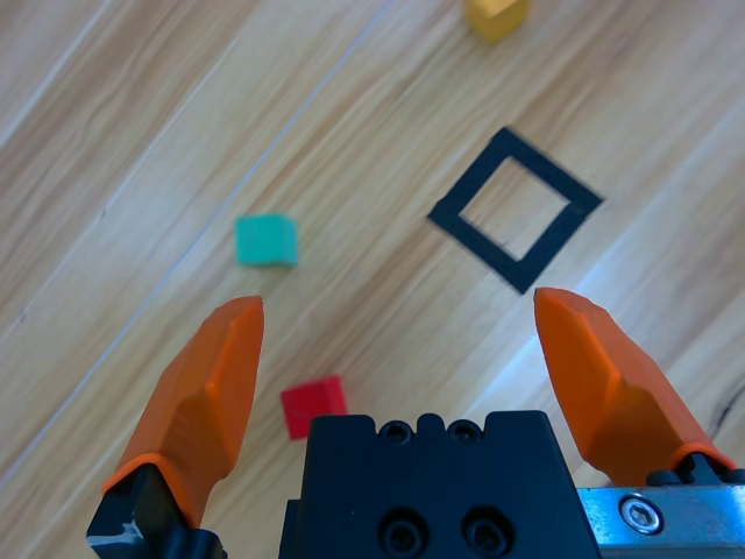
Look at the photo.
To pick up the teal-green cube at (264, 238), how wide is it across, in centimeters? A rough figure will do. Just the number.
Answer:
5
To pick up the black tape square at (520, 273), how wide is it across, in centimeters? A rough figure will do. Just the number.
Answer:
10
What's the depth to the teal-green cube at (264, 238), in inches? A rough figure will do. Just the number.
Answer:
15
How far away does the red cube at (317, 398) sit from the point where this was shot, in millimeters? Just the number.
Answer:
357
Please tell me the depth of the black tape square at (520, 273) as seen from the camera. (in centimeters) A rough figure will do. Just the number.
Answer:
37
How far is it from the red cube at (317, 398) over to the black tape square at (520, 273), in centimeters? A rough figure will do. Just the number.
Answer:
19
